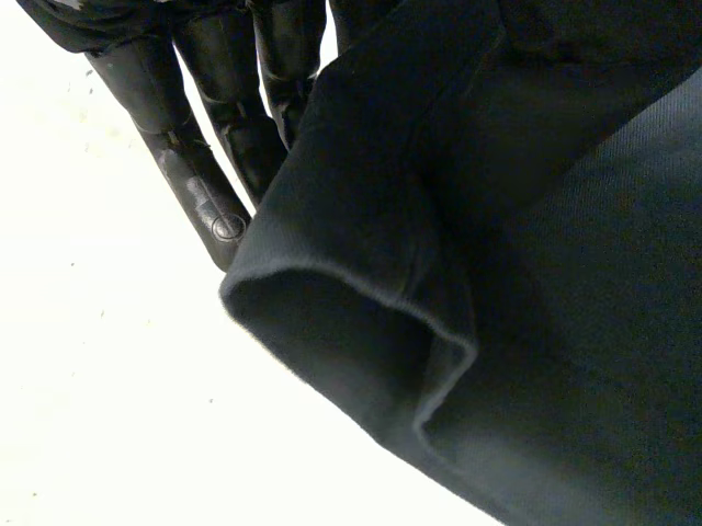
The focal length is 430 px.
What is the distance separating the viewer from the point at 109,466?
1.599 ft

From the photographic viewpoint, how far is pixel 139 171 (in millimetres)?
533

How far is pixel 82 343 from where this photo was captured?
491 mm

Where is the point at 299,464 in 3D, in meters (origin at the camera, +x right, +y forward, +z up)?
(-0.058, 0.477, -0.220)

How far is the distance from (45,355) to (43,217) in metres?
0.16

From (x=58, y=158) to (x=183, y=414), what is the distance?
1.114 feet

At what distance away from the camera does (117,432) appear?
49.4 centimetres

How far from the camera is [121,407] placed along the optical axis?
0.50m

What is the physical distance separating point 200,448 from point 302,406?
13.3 centimetres

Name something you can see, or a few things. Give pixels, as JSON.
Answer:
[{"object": "garment", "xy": [495, 273]}]

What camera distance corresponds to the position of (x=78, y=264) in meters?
0.50

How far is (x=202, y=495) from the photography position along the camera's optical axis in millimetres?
519

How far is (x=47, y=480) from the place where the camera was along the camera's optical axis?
466mm

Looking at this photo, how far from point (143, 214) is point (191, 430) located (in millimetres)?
272

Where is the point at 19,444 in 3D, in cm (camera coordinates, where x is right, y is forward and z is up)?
(-35.9, 46.0, -19.2)
